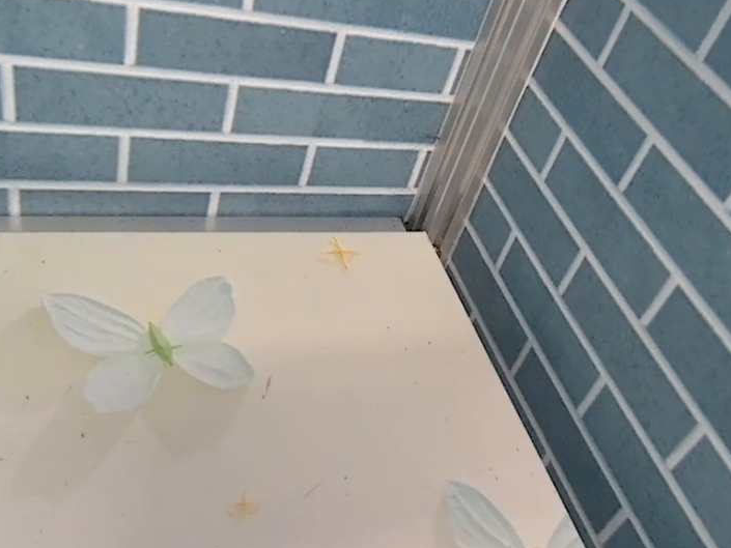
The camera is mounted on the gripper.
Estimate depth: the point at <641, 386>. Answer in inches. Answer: Approx. 15.7 inches
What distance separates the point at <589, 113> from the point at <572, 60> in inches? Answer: Approx. 1.4 inches
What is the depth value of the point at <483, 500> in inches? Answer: Approx. 15.5 inches
